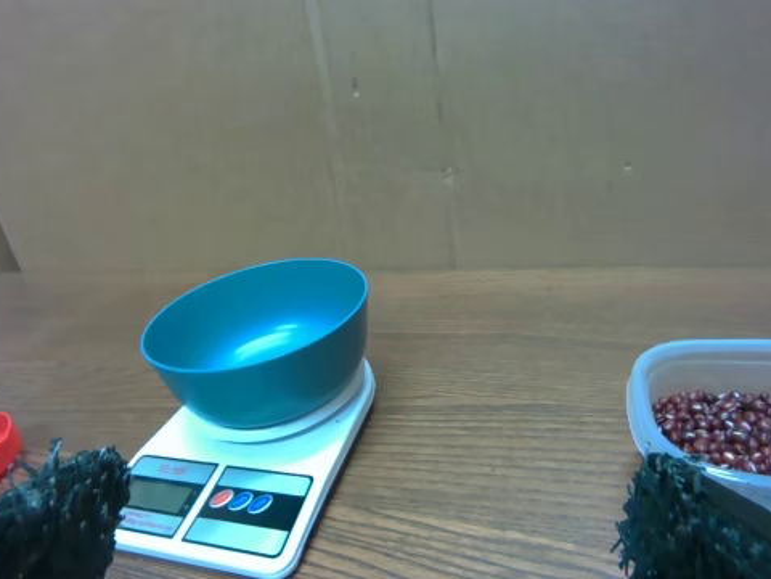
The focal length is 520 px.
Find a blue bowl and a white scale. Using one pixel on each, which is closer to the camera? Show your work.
Blue bowl: pixel (252, 344), depth ≈ 45.7 cm
White scale: pixel (232, 484), depth ≈ 33.9 cm
Comparison: 33.9 < 45.7
Answer: white scale
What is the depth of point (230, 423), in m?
0.35
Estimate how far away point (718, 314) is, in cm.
46.8
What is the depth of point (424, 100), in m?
0.58
